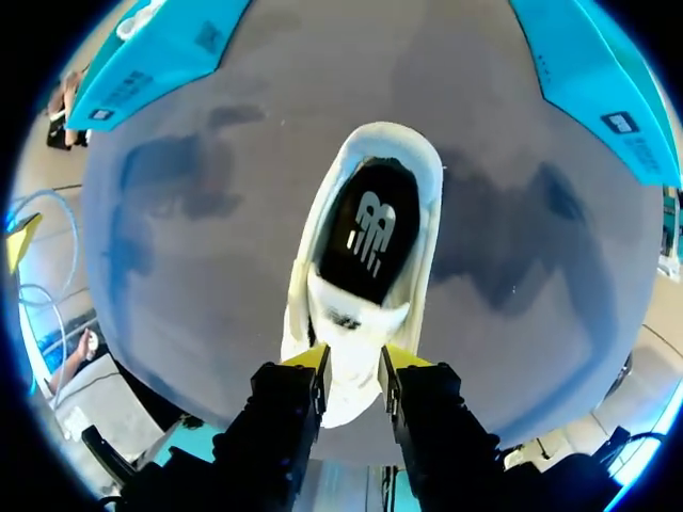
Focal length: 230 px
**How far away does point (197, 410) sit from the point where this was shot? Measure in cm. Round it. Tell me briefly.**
Relative to the camera, point (197, 410) sits at a depth of 32 cm.

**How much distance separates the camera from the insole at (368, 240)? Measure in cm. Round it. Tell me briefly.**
The range from the camera to the insole at (368, 240) is 16 cm.

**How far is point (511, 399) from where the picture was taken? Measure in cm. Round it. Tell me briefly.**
Point (511, 399) has a depth from the camera of 25 cm.

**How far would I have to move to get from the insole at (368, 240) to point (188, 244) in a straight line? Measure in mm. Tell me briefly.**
Point (188, 244) lies at a distance from the insole at (368, 240) of about 224 mm.

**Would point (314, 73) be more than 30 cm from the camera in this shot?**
Nope.

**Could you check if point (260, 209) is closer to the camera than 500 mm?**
Yep.

